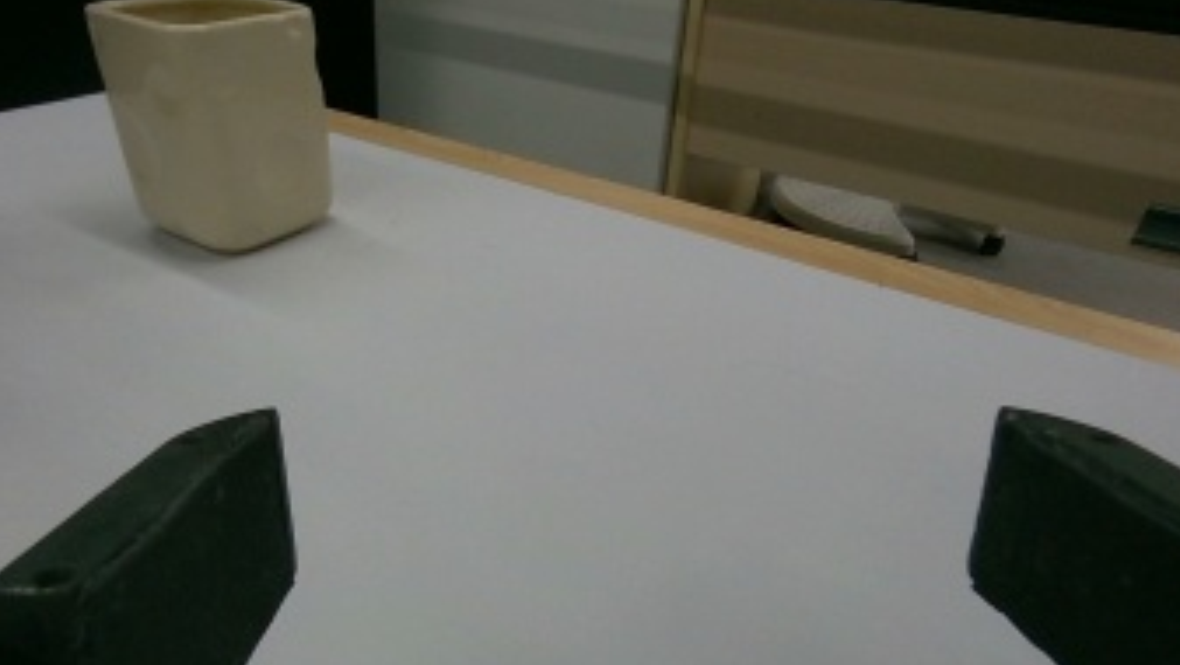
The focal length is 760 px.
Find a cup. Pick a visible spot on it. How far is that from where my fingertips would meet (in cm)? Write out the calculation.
Where the fingertips would meet: pixel (626, 436), depth ≈ 11.2 cm
Cup: pixel (204, 50), depth ≈ 32.2 cm
Forward = object depth − fingertip depth = 32.2 − 11.2 = 21.0 cm
Right of the fingertips ≈ -16.2 cm
Down from the fingertips ≈ -15.2 cm
Distance = √(forward² + right² + down²) = √(21.0² + (-16.2)² + (-15.2)²) = 30.6 cm
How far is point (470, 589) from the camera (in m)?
0.214
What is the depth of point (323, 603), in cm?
20.8
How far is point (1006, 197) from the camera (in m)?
1.261
